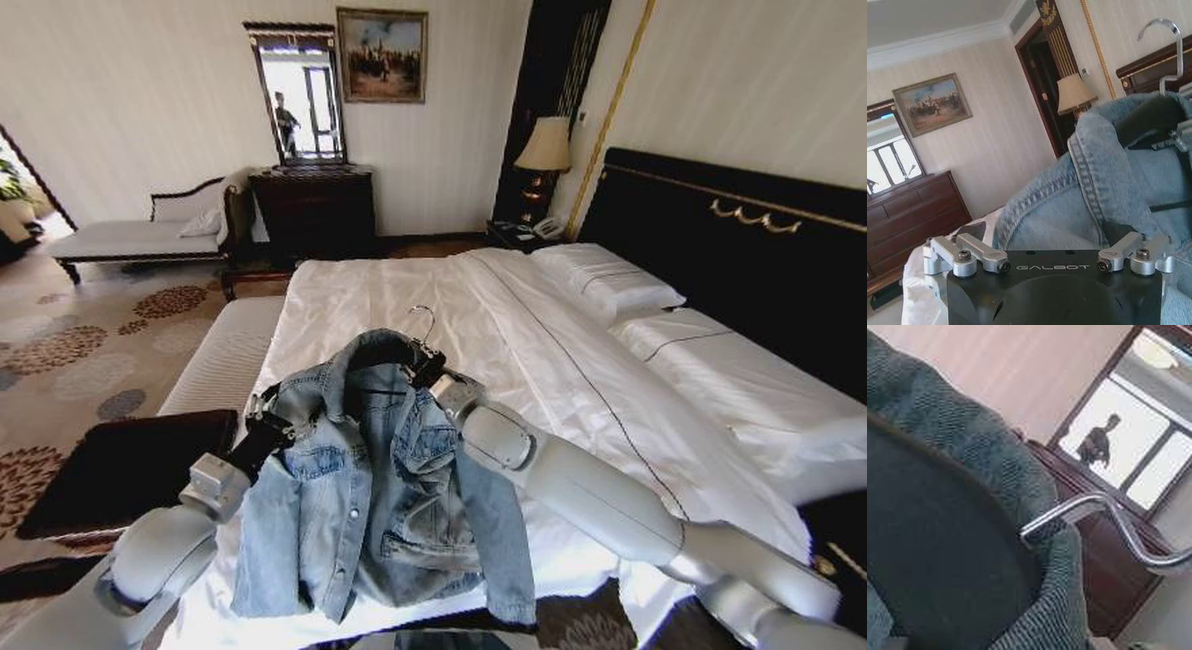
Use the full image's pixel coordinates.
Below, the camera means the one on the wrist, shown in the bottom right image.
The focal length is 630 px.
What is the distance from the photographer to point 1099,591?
2954mm

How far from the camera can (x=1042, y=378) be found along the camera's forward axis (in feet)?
11.644

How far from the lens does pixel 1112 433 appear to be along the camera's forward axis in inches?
134.95

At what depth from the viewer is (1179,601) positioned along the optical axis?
3328 millimetres

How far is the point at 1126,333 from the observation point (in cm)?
343.6

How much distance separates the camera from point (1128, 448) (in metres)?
3.406

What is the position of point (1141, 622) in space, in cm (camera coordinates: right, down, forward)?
(57.6, 70.5, 335.8)

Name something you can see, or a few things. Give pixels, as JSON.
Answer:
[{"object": "slim black triangular clothes hanger", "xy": [917, 541]}]

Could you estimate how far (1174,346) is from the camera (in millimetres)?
3353

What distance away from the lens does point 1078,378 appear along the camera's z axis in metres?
3.497
